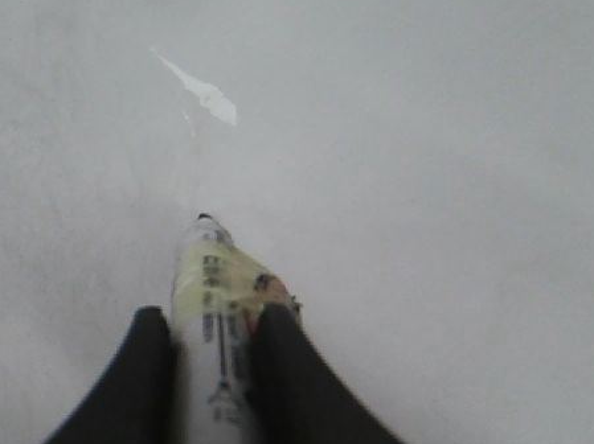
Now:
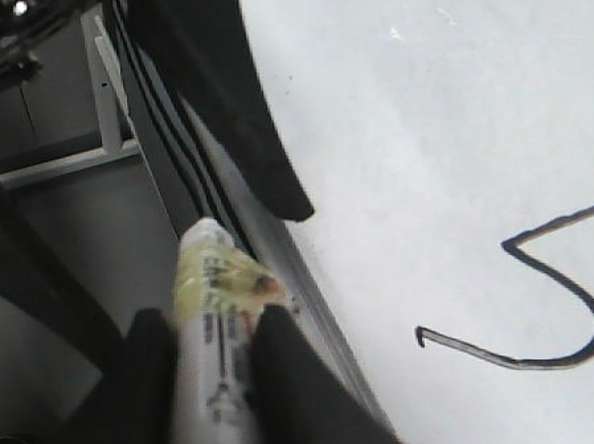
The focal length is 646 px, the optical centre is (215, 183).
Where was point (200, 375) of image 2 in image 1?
moved
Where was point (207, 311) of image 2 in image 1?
moved
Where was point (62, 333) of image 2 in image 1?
moved
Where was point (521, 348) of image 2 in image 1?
hidden
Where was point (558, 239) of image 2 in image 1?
hidden
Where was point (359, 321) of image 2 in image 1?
out of view
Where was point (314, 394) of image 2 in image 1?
on the gripper
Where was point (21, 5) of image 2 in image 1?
out of view
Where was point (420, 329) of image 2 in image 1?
out of view
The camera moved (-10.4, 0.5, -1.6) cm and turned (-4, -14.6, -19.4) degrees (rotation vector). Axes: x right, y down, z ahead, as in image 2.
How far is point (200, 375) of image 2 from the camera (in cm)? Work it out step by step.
Same point in image 1: it moved, so can't triangulate
Depth by eye ≈ 9.7 cm
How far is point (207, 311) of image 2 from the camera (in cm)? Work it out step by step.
Same point in image 1: it moved, so can't triangulate
Depth by eye ≈ 11.8 cm
